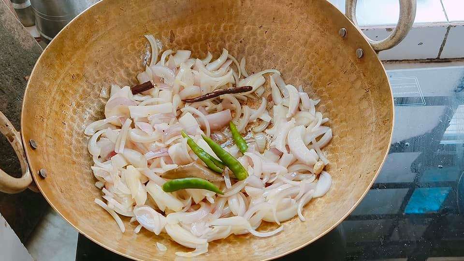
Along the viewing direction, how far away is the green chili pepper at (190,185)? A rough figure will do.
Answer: Around 0.52 meters.
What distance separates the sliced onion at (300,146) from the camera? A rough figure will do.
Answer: Around 0.56 meters.
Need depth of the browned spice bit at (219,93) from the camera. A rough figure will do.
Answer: Around 0.60 meters.
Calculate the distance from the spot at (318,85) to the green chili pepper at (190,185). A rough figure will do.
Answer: Around 0.17 meters.
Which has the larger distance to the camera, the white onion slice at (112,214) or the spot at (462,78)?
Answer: The spot at (462,78).
